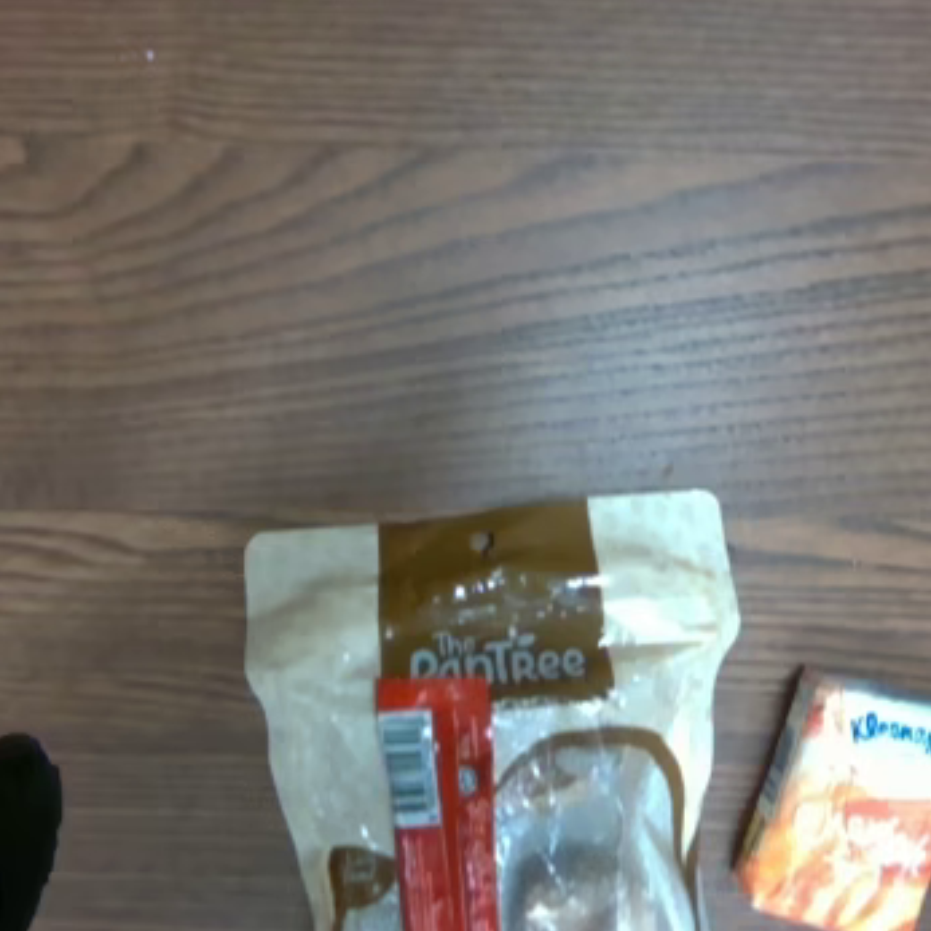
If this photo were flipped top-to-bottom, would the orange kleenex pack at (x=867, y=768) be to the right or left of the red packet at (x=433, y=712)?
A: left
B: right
B: right
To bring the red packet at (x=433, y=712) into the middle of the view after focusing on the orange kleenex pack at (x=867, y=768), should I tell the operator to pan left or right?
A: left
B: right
A: left
